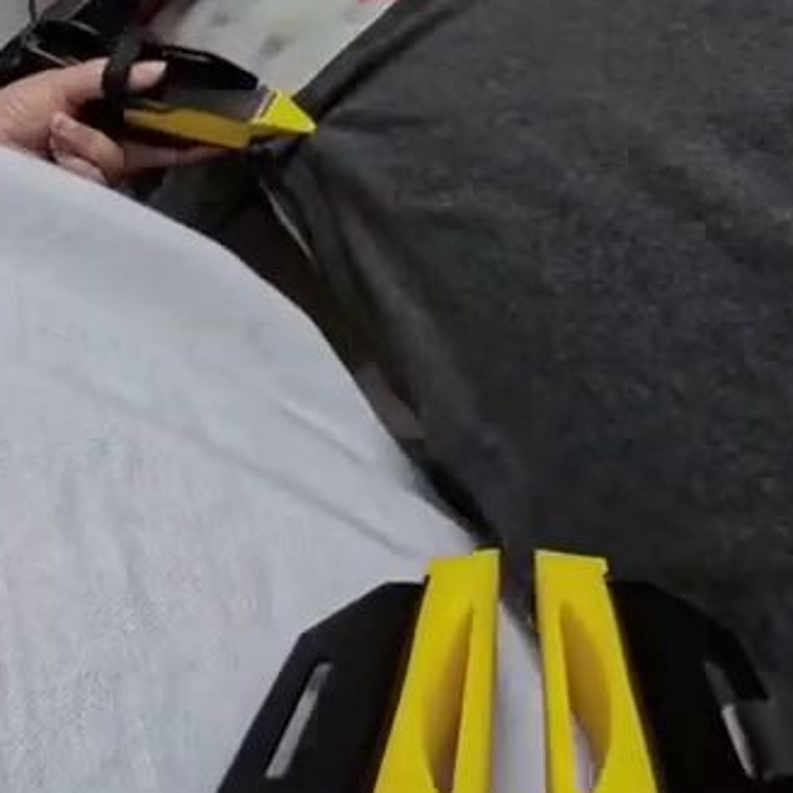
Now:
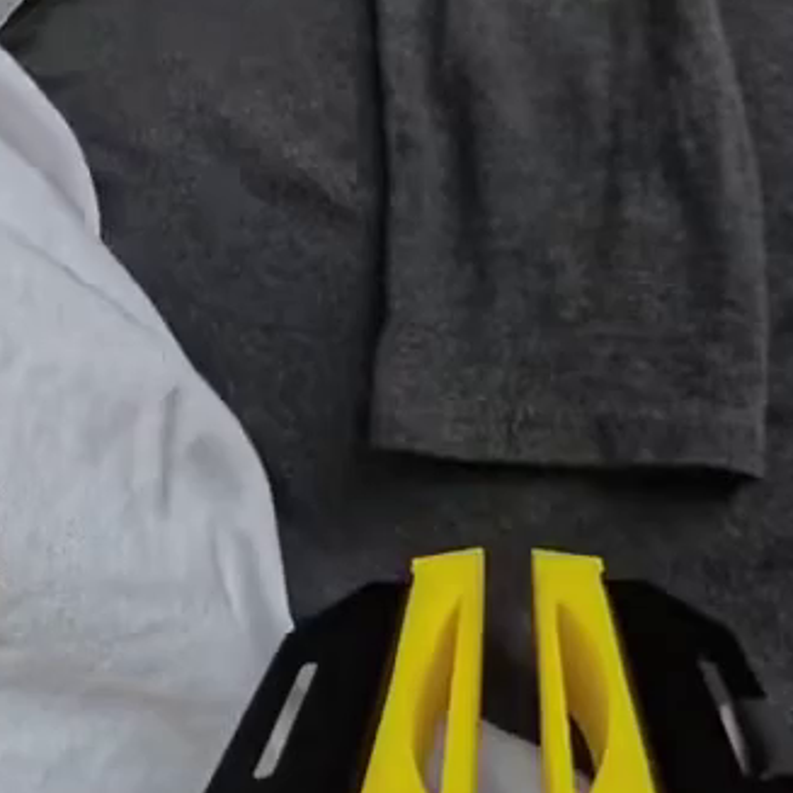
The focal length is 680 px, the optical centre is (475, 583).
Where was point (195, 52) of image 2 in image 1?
[618, 91]
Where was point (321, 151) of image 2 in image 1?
out of view
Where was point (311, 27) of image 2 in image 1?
[776, 79]
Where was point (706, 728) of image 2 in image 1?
on the gripper
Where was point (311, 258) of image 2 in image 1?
out of view
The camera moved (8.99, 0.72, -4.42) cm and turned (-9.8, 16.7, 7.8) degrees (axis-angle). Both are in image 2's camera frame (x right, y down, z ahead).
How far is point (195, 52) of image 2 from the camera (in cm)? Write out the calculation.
Same point in image 1: (618, 91)
Lens distortion: too large to triangulate
Depth by eye ≈ 23.2 cm
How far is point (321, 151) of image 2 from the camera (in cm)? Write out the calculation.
Same point in image 1: out of view, so can't triangulate
Depth by eye ≈ 21.4 cm
